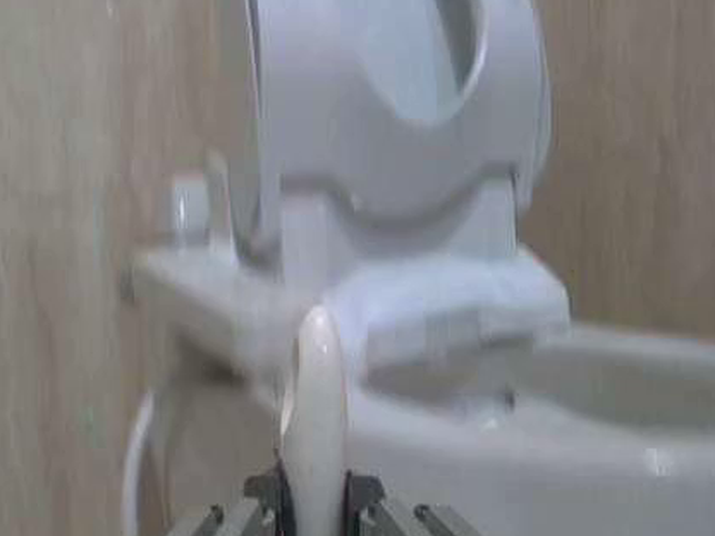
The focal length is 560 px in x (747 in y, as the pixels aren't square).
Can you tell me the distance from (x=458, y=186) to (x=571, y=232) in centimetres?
46.8

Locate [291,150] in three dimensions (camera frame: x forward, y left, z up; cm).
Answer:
(52.2, 6.5, 8.2)

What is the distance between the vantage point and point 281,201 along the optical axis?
0.527m

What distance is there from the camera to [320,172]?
54.3 cm

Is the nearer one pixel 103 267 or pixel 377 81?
pixel 377 81

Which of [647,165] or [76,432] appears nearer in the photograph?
[76,432]

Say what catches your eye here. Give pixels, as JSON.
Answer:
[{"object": "toilet brush", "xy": [317, 413]}]

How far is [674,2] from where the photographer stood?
2.864 feet

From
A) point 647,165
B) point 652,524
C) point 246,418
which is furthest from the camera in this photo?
point 647,165

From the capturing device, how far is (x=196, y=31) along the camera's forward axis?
814 mm

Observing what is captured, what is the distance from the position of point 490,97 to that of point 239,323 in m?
0.400

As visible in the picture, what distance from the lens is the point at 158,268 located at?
47.2 cm

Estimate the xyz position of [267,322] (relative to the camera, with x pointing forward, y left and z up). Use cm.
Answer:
(33.9, 5.7, -2.5)

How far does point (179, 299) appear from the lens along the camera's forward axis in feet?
1.366

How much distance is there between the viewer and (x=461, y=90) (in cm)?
63.3

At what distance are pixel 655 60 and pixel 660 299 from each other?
268 millimetres

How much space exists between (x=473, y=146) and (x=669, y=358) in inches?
9.61

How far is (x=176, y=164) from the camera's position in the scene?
30.70 inches
